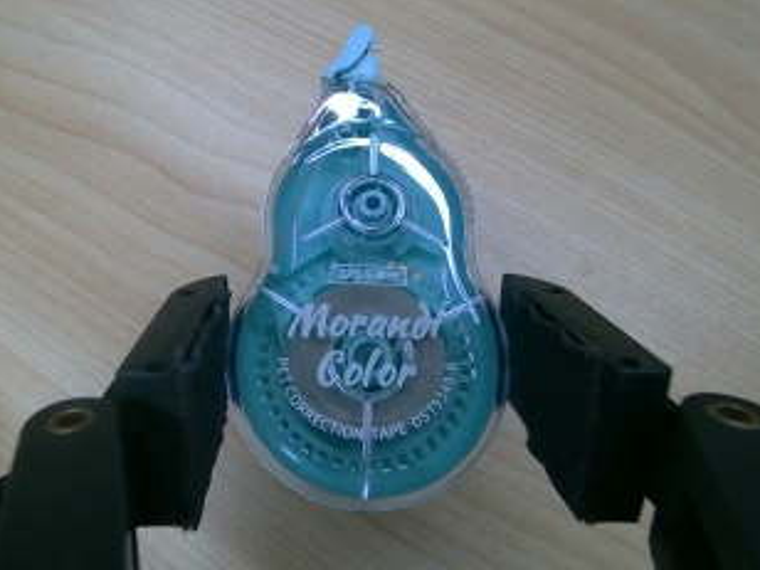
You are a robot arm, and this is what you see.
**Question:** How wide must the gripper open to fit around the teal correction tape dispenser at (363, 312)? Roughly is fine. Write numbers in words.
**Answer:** Four centimetres

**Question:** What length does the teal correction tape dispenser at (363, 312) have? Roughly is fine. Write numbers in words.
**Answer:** Six centimetres

